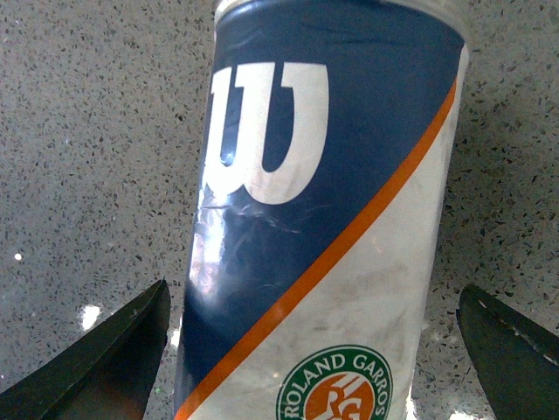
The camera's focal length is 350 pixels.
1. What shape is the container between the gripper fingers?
A cylinder
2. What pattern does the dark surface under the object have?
Fine, light speckles
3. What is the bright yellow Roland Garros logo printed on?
The Roland Garros logo is green and white, not yellow, and it is printed on the can.
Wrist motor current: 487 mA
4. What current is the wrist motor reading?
487 mA
5. Can you tell how far the can at (x=324, y=211) is from the camera, in centimeters? No need to be exact. Just the number.
7
